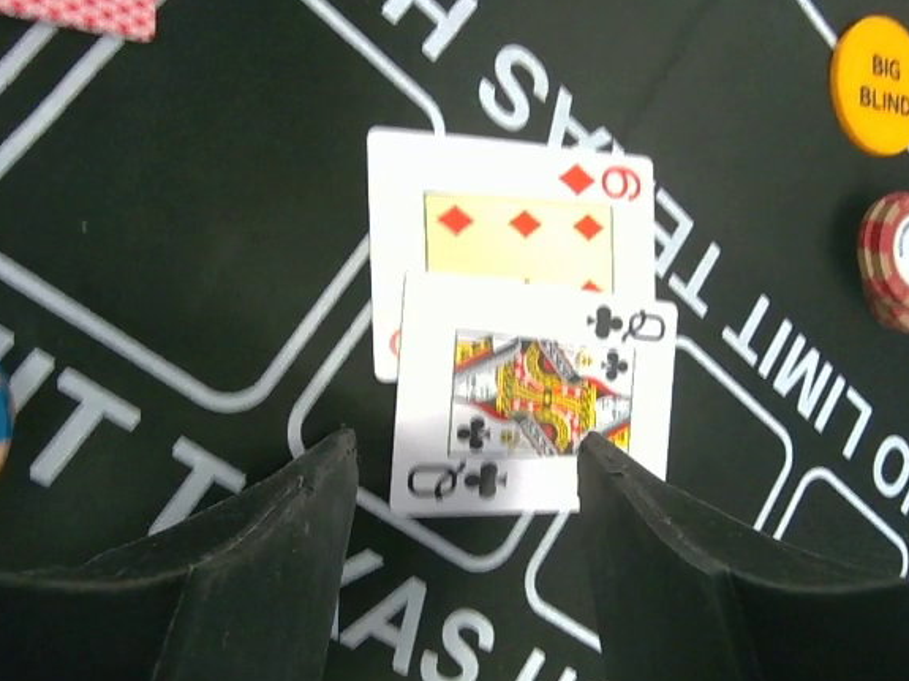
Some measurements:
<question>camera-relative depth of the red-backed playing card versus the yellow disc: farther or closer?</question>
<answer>closer</answer>
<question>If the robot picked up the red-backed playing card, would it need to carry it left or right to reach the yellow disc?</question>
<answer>right</answer>
